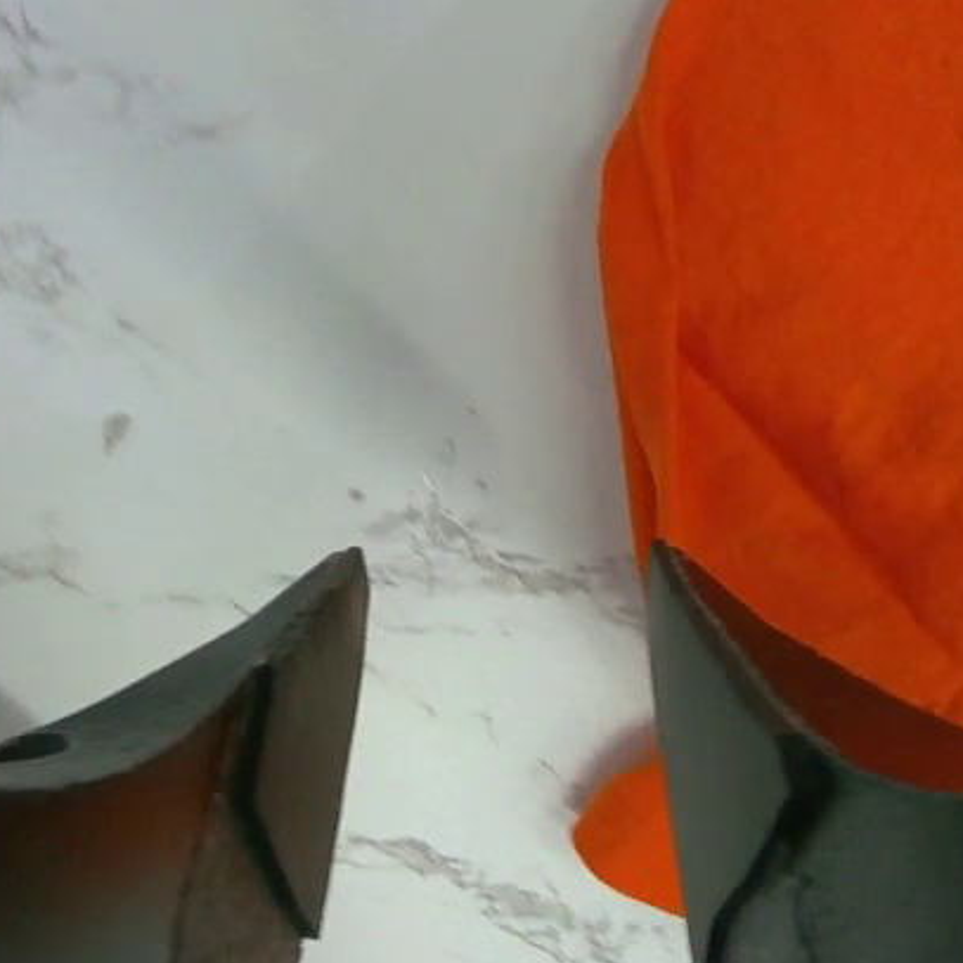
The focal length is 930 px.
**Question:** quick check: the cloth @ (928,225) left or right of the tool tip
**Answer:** right

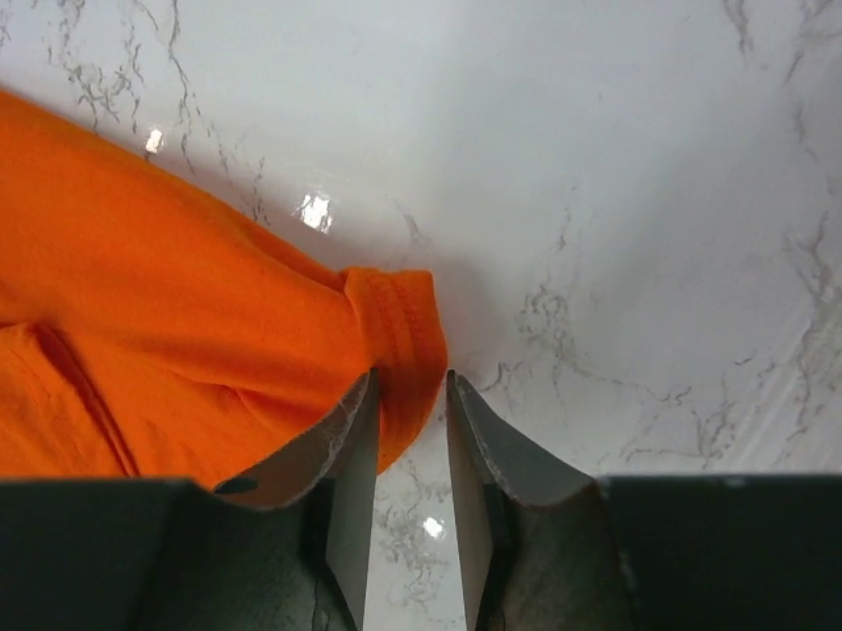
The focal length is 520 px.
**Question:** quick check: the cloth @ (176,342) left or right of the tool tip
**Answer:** left

